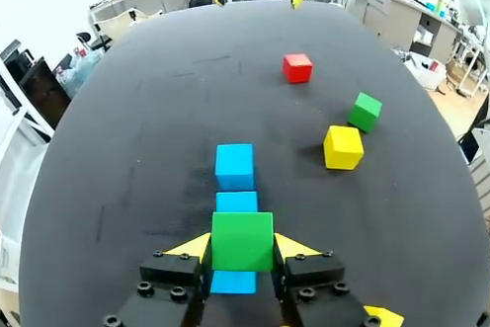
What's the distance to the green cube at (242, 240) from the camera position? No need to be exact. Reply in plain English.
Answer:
About 0.10 m from the camera.
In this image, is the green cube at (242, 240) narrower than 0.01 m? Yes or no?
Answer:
No
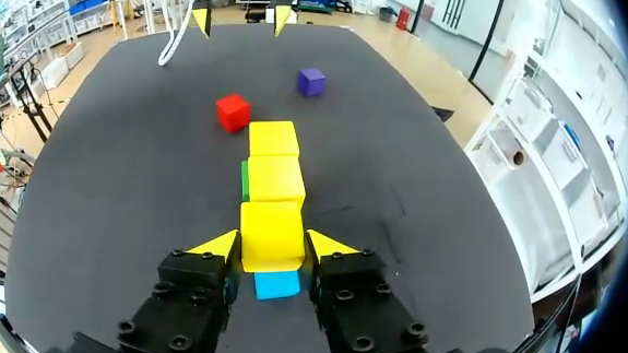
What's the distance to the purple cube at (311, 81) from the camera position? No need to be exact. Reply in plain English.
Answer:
About 0.32 m from the camera.
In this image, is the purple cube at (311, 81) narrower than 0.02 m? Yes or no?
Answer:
No
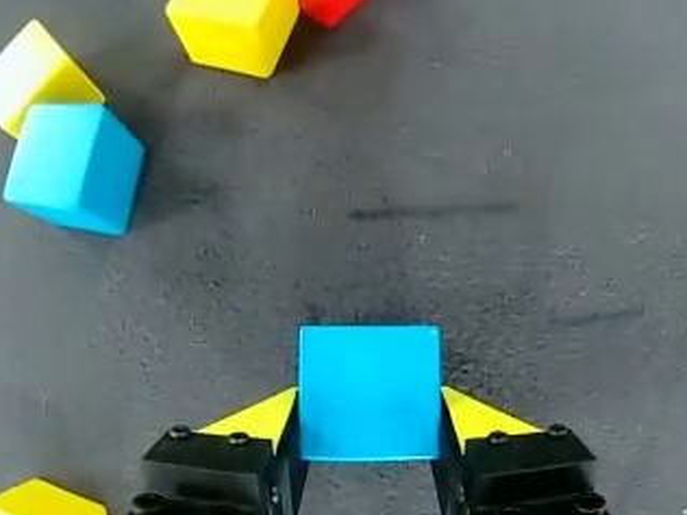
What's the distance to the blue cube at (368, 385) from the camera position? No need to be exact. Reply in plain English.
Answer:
About 0.09 m from the camera.
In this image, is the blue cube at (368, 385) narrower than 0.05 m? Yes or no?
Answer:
Yes
